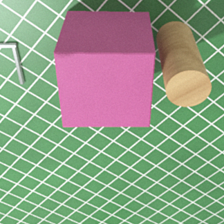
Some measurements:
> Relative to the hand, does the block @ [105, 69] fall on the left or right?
Left.
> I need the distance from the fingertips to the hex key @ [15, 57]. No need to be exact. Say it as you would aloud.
One hundred twenty-two millimetres.
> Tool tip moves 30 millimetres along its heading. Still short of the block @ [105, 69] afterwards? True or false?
True.
